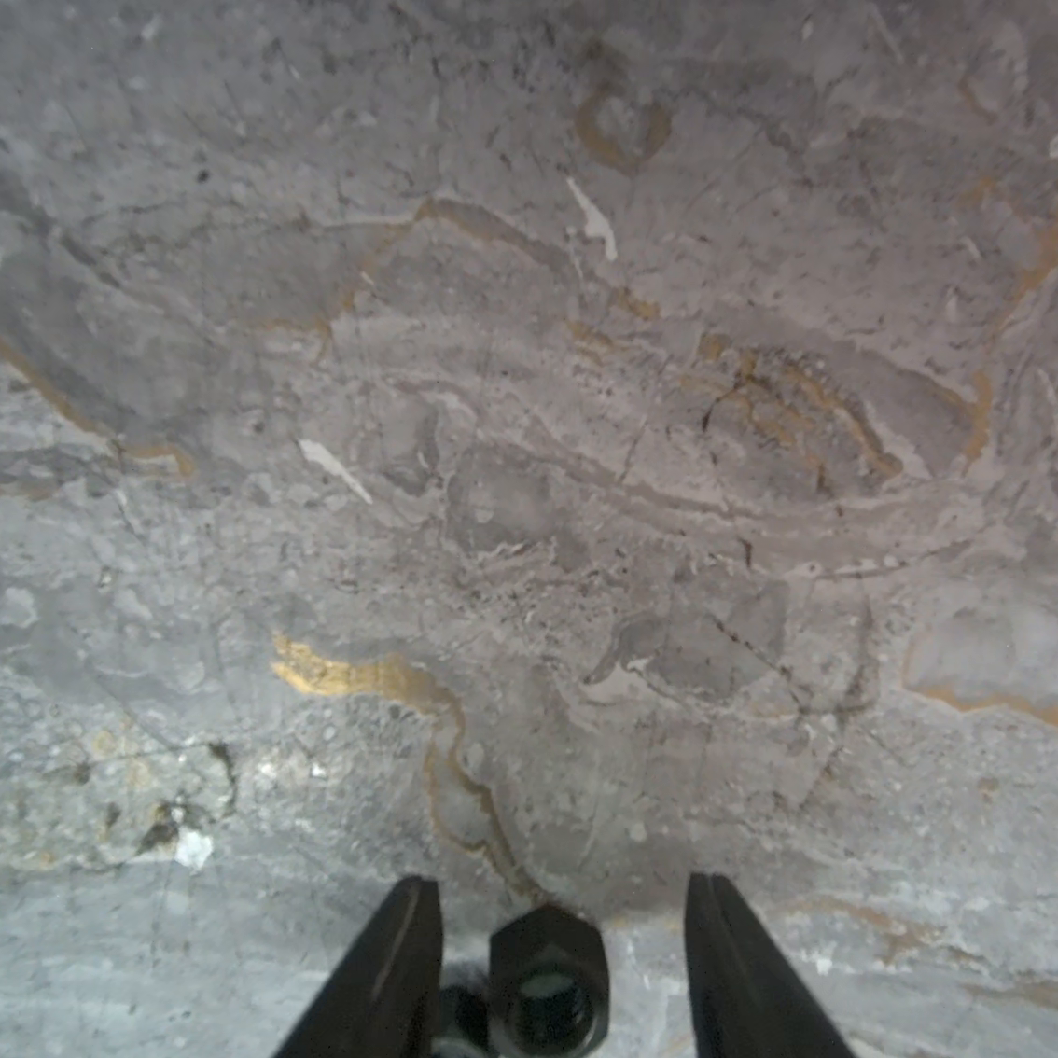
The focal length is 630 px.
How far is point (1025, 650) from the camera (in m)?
0.118
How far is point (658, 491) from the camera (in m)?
0.107
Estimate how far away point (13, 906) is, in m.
0.107
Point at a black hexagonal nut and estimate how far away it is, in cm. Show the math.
Pixel: (545, 969)
Edge pixels: (488, 988), (608, 988)
Apparent span = 608 − 488 = 120 px
True span ≈ 2.1 cm
Distance from the camera = focal length × true span ÷ apparent span = 630 × 2.1 ÷ 120 = 11.0 cm
